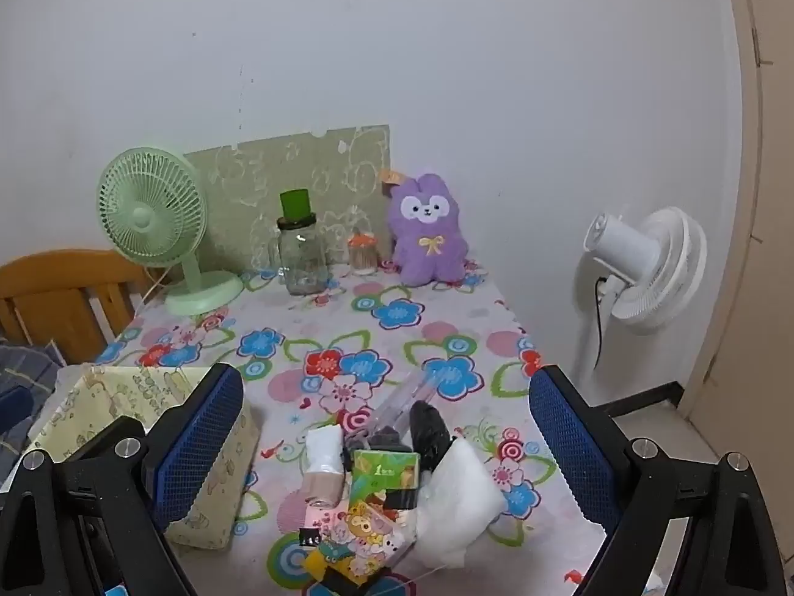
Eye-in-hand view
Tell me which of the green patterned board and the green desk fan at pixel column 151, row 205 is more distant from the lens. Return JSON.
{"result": "green patterned board"}
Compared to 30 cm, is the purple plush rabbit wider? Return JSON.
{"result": false}
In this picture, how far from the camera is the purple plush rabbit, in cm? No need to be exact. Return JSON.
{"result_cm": 69}
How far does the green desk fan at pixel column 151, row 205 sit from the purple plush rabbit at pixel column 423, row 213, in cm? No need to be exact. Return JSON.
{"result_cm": 48}
